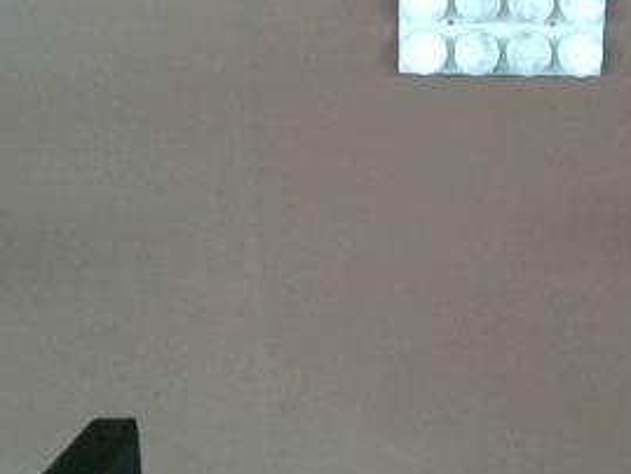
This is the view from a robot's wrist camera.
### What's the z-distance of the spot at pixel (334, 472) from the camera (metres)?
0.678 m

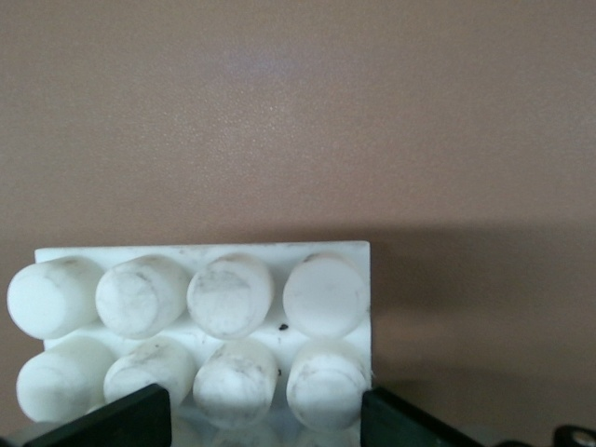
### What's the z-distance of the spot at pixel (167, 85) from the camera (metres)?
0.149 m

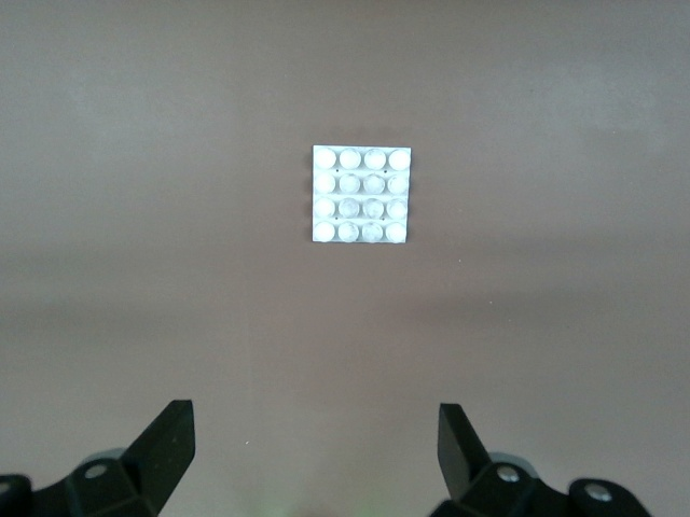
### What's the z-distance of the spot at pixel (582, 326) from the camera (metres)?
0.619 m

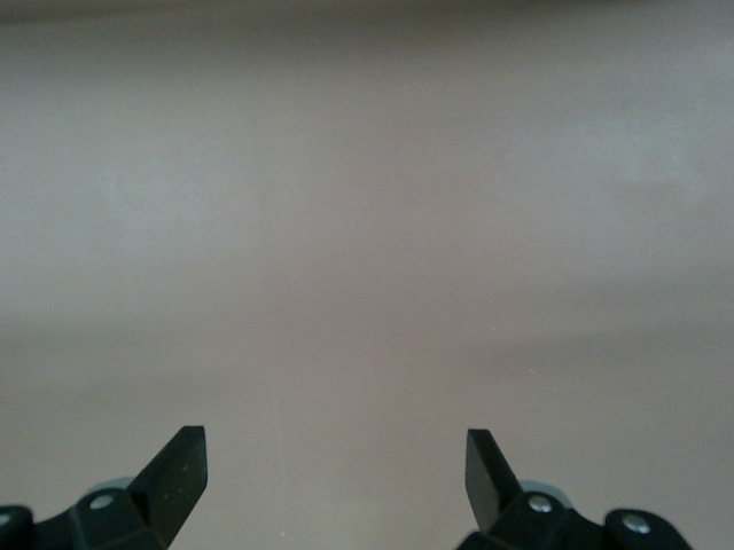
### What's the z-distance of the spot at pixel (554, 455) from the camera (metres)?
0.617 m

